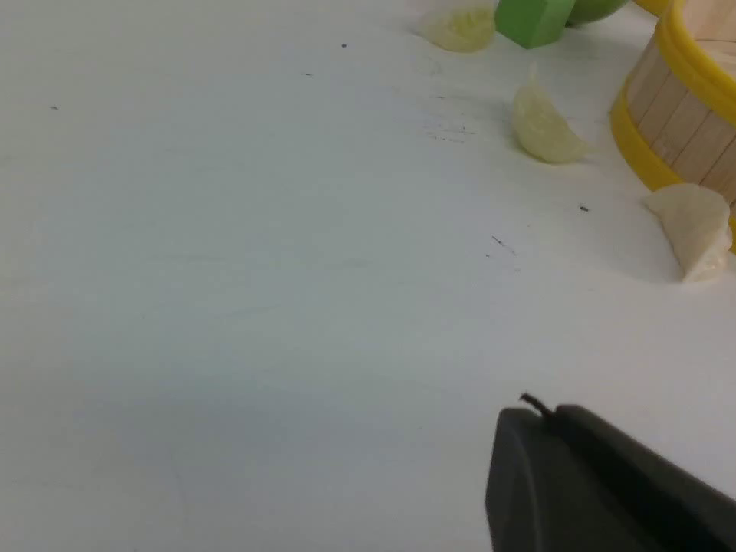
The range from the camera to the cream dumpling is 330 millimetres.
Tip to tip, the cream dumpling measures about 49 millimetres.
